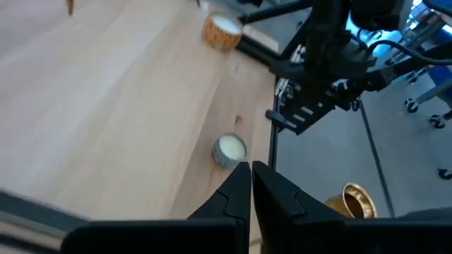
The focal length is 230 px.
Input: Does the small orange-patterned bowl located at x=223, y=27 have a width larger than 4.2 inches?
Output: no
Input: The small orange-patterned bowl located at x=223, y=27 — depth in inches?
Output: 13.7 inches
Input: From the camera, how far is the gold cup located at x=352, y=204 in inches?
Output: 6.9 inches
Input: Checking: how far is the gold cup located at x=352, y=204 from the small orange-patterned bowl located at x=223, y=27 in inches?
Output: 11.6 inches
